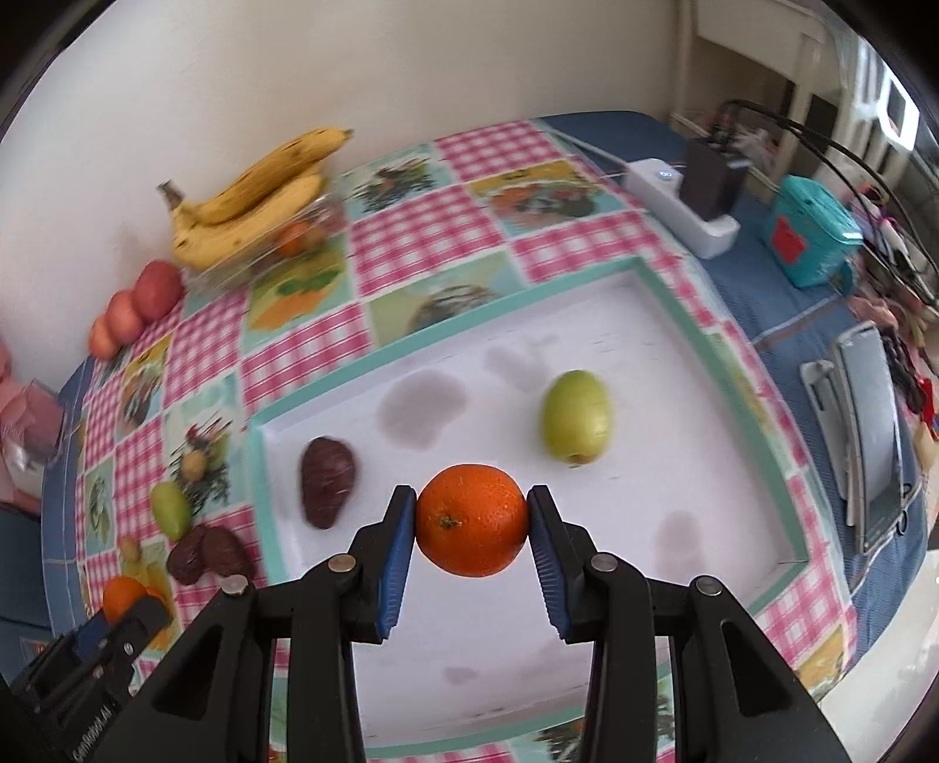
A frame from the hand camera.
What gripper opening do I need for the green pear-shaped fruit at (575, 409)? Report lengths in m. 0.037 m
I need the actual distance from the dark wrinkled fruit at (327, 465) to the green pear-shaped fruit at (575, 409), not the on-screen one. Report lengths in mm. 138 mm
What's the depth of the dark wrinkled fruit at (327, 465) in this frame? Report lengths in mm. 193 mm
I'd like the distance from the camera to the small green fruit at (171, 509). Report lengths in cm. 20.1 cm
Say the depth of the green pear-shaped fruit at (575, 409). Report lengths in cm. 17.3 cm
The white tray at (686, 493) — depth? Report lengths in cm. 17.8 cm
